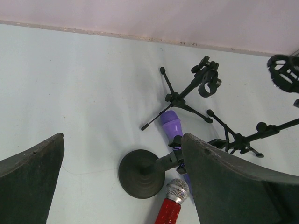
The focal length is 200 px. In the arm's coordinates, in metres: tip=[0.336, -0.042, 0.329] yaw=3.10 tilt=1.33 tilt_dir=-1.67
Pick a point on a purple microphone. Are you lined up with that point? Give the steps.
Purple microphone: pixel (170, 122)
Going straight down, the gripper lands at: (90, 184)
Gap right in the picture ≈ 0.181 m
Gap up in the picture ≈ 0.145 m
Picture right, in the arm's axes = (cos(yaw), sin(yaw)) = (cos(3.10), sin(3.10)) = (-0.999, 0.042)
Picture up, in the arm's axes = (-sin(yaw), cos(yaw)) = (-0.042, -0.999)
Move = gap right · picture right + gap up · picture up = 0.181 · (-0.999, 0.042) + 0.145 · (-0.042, -0.999) = (-0.187, -0.137) m
Goal = tip + move = (0.336, -0.042) + (-0.187, -0.137) = (0.149, -0.179) m
Distance to move = √((-0.187)² + (-0.137)²) = 0.232 m
Lined up (within 0.02 m)? 0.232 ≥ 0.02, so no
